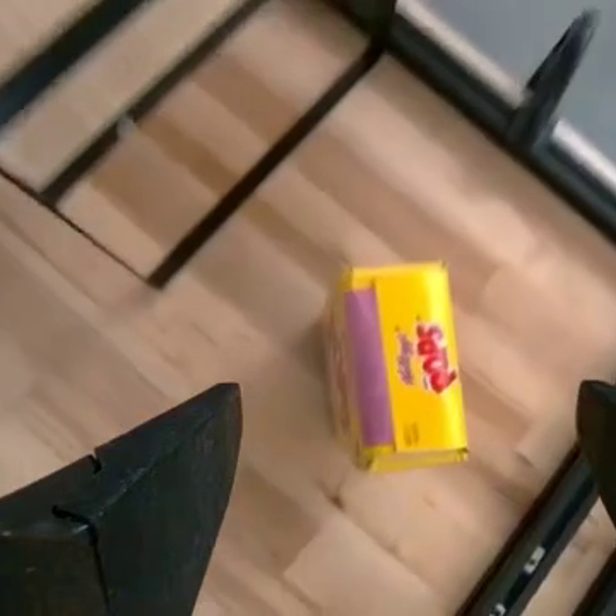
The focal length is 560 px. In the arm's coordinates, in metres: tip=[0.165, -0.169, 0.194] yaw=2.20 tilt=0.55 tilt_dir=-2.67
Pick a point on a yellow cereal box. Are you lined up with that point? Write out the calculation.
Yellow cereal box: at (396, 384)
Where the gripper would land: (370, 406)
Offset right in the picture ~ 0.009 m
Offset up in the picture ~ 0.007 m
Picture right, in the arm's axes = (cos(yaw), sin(yaw)) = (cos(2.20), sin(2.20)) = (-0.589, 0.808)
Picture up, in the arm's axes = (-sin(yaw), cos(yaw)) = (-0.808, -0.589)
Move = offset right * picture right + offset up * picture up = 0.009 * (-0.589, 0.808) + 0.007 * (-0.808, -0.589) = (-0.011, 0.003) m
Target = tip + move = (0.165, -0.169) + (-0.011, 0.003) = (0.154, -0.166) m
Distance to move = sqrt((-0.011)**2 + 0.003**2) = 0.011 m
Lined up (within 0.02 m)? 0.011 < 0.02, so yes
